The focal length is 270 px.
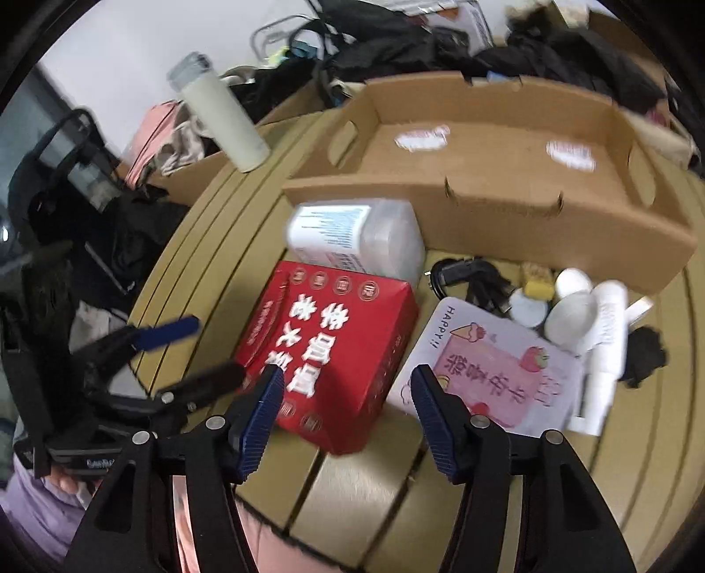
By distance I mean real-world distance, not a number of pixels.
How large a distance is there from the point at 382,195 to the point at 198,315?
0.233 m

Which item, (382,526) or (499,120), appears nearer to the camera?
(382,526)

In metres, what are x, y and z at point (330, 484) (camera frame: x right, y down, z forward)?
(-0.011, 0.119, 0.145)

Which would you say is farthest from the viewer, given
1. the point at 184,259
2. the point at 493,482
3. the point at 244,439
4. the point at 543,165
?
the point at 184,259

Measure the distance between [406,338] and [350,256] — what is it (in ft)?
0.195

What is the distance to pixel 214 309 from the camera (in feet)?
0.860

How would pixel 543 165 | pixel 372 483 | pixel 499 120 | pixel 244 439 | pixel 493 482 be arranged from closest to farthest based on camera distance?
pixel 493 482 → pixel 244 439 → pixel 372 483 → pixel 543 165 → pixel 499 120

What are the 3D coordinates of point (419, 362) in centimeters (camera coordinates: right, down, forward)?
(4.0, 3.5, 14.6)

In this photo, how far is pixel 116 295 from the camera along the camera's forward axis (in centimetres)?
65.2

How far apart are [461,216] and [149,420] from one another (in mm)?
204

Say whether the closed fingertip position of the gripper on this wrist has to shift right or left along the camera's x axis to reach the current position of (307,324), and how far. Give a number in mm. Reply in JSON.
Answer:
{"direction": "left", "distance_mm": 26}

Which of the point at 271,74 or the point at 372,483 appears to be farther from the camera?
the point at 271,74

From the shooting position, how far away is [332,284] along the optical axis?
0.559 feet

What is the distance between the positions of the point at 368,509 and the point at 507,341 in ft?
0.430

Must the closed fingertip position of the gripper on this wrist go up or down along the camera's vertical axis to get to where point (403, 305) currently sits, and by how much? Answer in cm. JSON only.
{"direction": "up", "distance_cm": 3.3}

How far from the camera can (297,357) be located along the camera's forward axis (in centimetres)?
15.8

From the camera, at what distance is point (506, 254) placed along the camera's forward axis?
0.163m

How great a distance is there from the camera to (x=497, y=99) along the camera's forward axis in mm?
205

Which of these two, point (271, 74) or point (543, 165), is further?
point (271, 74)

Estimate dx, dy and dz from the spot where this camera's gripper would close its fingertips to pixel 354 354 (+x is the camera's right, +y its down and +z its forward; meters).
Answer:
(0.003, -0.007, 0.015)

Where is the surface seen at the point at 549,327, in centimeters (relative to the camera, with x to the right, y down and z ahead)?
(12.2, 1.7, 13.0)

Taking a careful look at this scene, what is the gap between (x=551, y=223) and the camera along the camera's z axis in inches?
4.69

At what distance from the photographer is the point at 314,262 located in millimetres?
182

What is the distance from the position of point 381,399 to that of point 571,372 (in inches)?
4.53

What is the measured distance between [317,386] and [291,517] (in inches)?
4.17

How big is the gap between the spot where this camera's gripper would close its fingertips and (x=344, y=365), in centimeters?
1.5

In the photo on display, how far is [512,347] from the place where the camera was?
0.129 m
